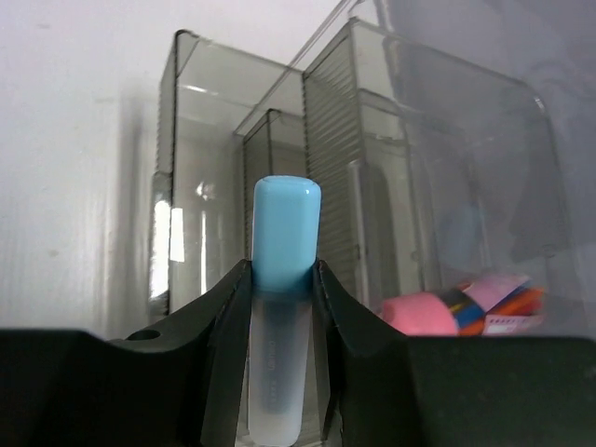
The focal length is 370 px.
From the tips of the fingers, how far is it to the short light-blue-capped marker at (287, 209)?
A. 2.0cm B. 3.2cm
B
